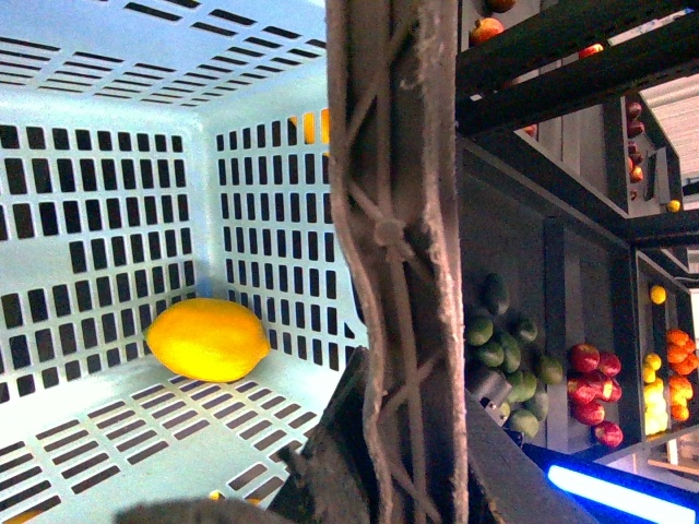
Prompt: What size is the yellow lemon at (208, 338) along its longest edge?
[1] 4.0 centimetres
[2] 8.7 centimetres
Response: [2] 8.7 centimetres

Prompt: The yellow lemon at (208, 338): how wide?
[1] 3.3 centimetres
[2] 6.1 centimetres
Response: [2] 6.1 centimetres

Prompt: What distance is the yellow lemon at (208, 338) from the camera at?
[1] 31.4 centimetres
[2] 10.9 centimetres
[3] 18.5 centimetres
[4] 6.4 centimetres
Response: [1] 31.4 centimetres

